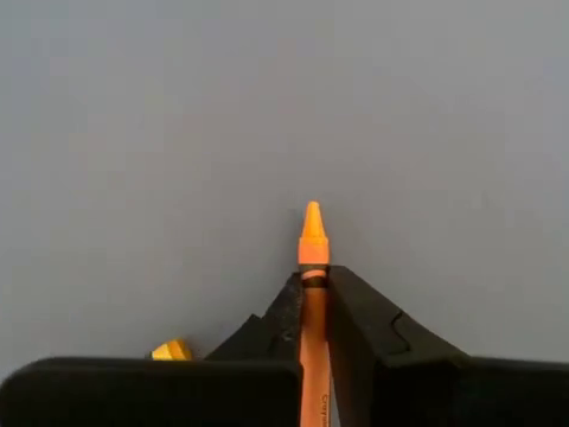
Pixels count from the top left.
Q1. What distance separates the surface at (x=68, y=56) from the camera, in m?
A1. That's 0.108 meters.

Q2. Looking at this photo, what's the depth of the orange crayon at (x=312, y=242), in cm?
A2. It's 10.0 centimeters away.

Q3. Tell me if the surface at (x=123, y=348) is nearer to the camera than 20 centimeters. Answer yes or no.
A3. Yes

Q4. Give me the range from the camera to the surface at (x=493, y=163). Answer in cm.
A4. About 11.5 centimeters.

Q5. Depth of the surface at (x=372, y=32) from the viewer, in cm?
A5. Looks like 11.8 centimeters.

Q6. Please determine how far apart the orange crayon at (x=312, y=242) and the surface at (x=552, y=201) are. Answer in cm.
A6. Around 7.3 centimeters, point to point.

